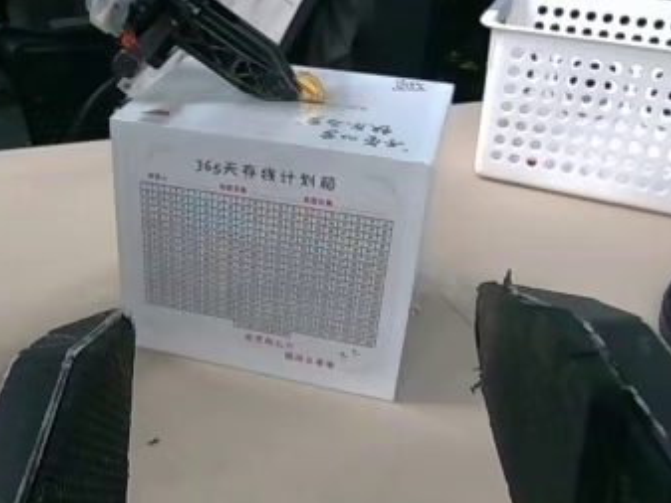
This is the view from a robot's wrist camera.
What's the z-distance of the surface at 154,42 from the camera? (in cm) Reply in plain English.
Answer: The z-distance from the camera to the surface at 154,42 is 40.6 cm.
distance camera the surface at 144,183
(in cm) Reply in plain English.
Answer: The surface at 144,183 appears at a camera distance of 41.5 cm.
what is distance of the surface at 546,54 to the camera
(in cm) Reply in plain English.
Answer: In this image, the depth of the surface at 546,54 is roughly 62.4 cm.
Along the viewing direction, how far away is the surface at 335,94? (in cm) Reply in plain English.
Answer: The z-distance from the camera to the surface at 335,94 is 44.5 cm.
